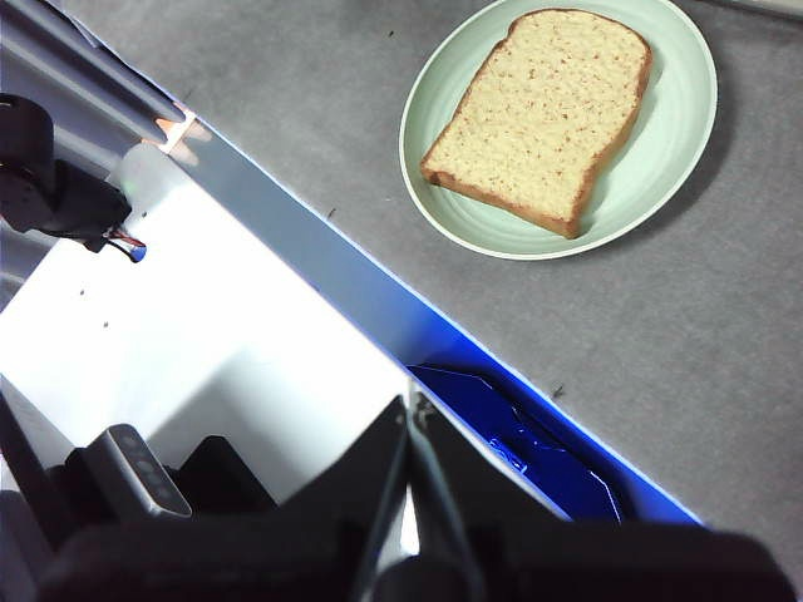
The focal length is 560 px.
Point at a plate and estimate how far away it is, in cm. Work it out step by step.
Pixel: (684, 139)
Opposite edges: (400, 130), (710, 130)
Span in the image = 710 - 400 = 310 px
Real span ≈ 19.9 cm
Distance = focal length × real span / span in the image = 560 × 19.9 / 310 = 35.9 cm
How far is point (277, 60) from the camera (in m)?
0.498
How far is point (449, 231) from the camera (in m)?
0.369
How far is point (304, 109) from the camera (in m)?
0.472
